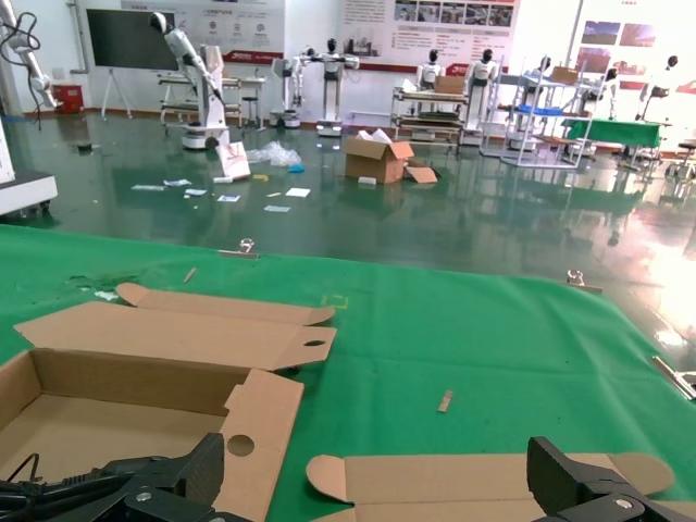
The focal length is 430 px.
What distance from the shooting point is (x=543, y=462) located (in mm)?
141

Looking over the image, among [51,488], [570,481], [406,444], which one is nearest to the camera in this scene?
[570,481]

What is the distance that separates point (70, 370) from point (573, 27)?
6.251 m

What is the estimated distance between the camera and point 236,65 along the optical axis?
564.5 centimetres

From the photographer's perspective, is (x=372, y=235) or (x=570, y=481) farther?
(x=372, y=235)

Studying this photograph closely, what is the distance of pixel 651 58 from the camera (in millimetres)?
4977

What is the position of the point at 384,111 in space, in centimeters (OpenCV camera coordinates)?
(46.4, -207.3, 579.1)

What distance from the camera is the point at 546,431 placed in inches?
16.54

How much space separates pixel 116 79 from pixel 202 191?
3518mm

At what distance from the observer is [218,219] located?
10.192 feet

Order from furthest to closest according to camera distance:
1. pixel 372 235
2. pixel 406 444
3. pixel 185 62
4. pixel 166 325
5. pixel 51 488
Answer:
pixel 185 62 > pixel 372 235 > pixel 166 325 > pixel 406 444 > pixel 51 488

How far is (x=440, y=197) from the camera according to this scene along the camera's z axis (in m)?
3.871

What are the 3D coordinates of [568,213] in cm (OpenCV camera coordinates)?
(187.2, -43.1, 364.0)

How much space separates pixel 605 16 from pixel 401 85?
8.107 feet

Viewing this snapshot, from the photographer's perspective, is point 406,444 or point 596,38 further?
point 596,38

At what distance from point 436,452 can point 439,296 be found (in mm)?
312

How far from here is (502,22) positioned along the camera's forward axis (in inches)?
206.77

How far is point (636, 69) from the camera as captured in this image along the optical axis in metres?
5.028

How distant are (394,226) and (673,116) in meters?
4.235

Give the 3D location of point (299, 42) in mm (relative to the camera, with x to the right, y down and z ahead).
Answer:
(-664, -2891, 5543)

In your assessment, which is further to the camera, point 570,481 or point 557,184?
point 557,184

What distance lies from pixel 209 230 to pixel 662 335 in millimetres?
2682

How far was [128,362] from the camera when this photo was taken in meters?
0.401
